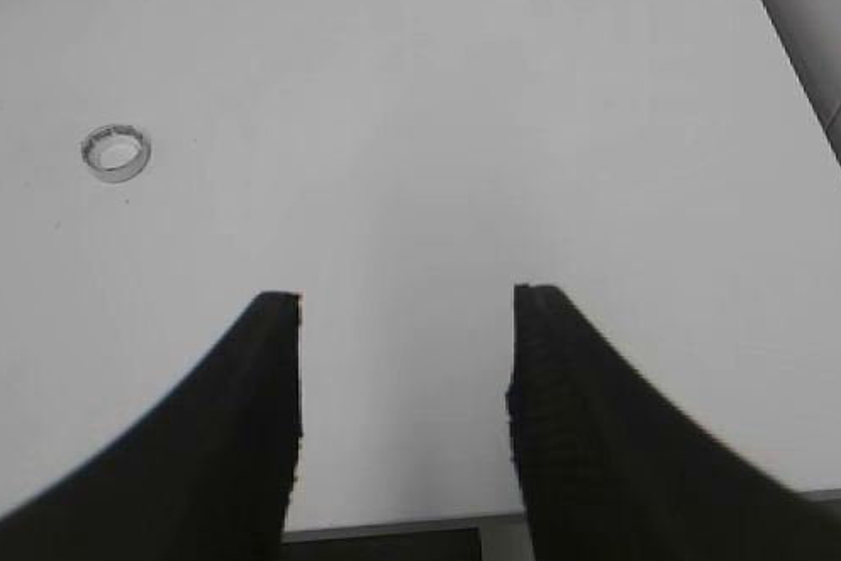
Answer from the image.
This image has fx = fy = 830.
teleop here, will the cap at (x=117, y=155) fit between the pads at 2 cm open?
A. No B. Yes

A.

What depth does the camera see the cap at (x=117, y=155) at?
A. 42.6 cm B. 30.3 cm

A.

